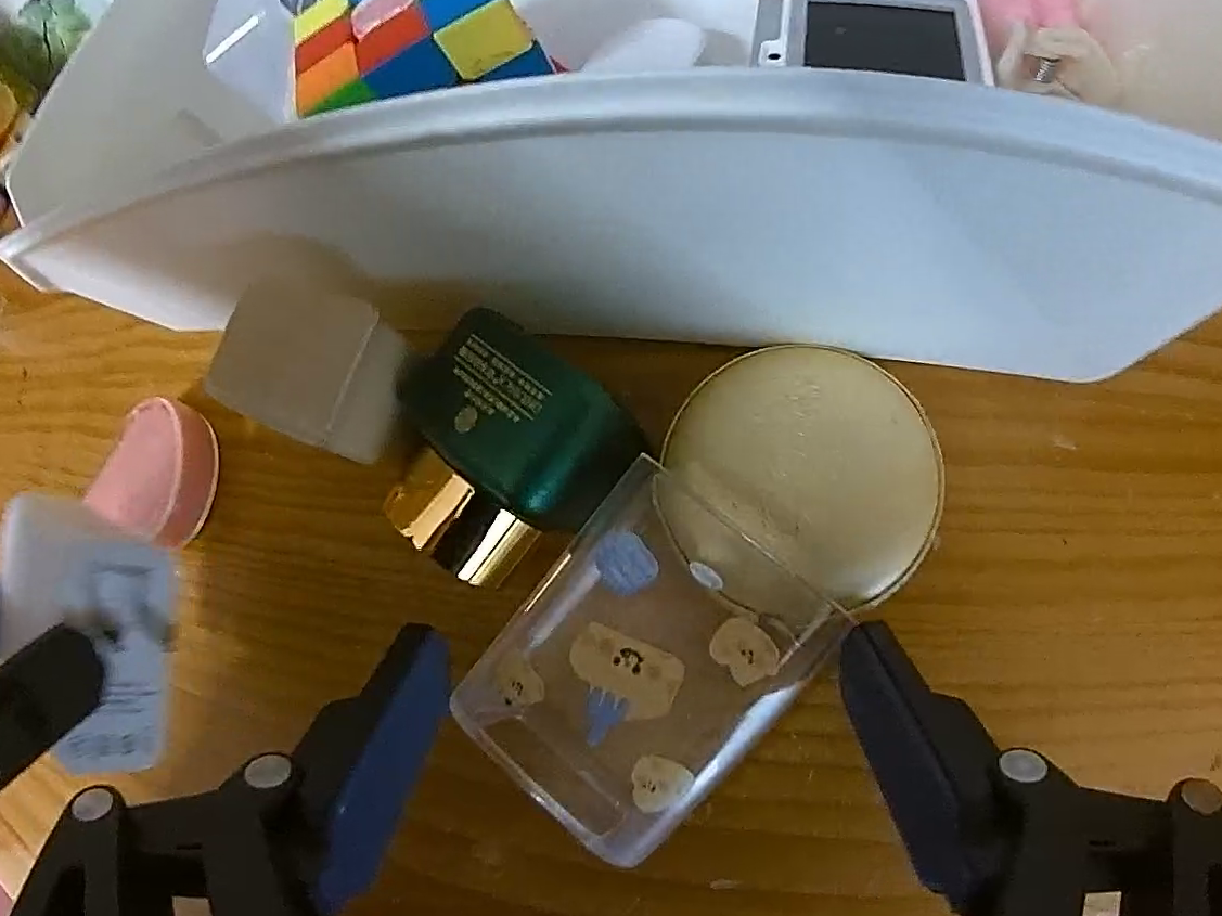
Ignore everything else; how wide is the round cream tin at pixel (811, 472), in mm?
52mm.

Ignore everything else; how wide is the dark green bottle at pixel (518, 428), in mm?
42mm.

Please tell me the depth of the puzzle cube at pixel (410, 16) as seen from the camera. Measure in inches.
4.8in.

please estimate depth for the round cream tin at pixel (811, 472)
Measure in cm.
11.5cm.

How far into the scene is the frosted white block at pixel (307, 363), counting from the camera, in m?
0.101m.

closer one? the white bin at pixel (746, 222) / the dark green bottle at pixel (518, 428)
The white bin.

